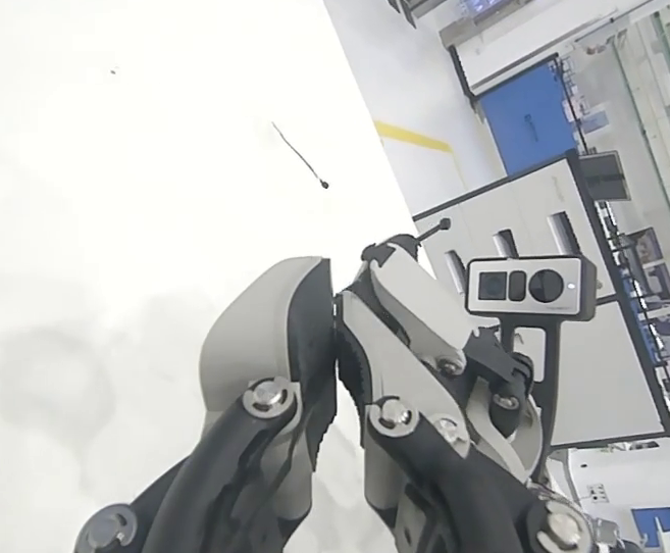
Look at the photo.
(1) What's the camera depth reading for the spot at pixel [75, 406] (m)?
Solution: 0.20
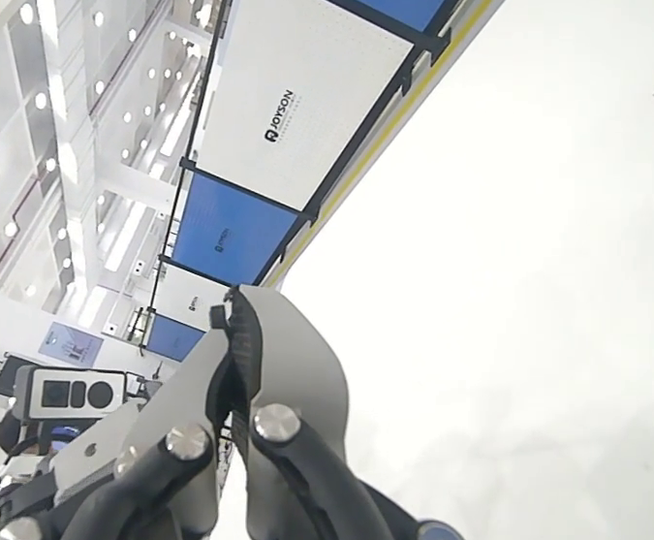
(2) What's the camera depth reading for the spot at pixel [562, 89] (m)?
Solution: 0.29
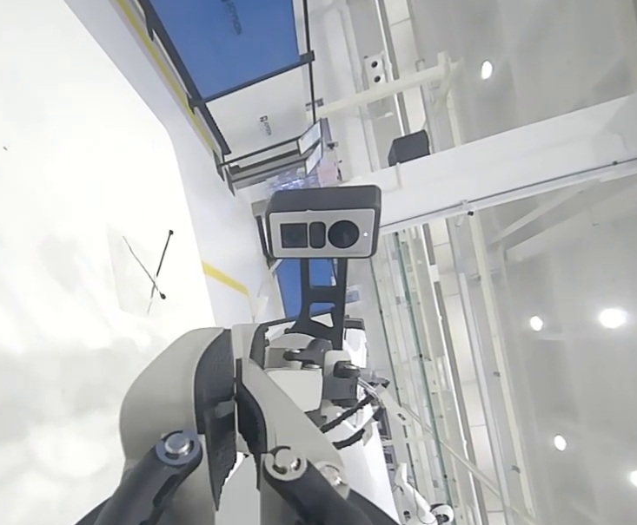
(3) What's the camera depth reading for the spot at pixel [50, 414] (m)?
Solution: 0.24
